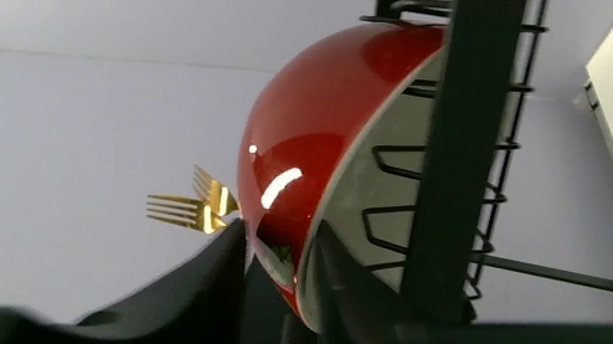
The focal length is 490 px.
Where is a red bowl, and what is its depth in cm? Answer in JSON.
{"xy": [319, 116], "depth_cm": 13.8}
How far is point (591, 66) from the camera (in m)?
0.533
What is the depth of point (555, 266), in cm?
46.0
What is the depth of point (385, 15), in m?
0.299
